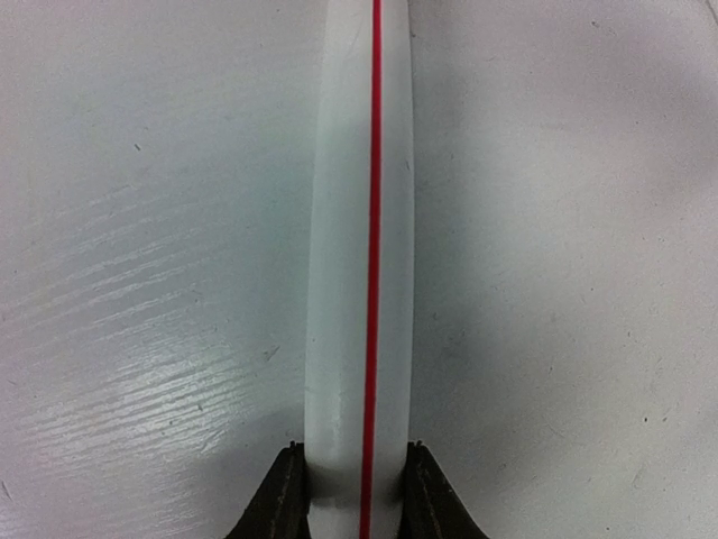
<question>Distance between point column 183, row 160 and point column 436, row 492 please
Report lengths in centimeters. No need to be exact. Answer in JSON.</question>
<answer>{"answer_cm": 11}</answer>
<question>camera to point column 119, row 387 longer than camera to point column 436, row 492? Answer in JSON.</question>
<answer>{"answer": true}</answer>
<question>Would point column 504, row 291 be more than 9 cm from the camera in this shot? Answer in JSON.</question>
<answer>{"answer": true}</answer>
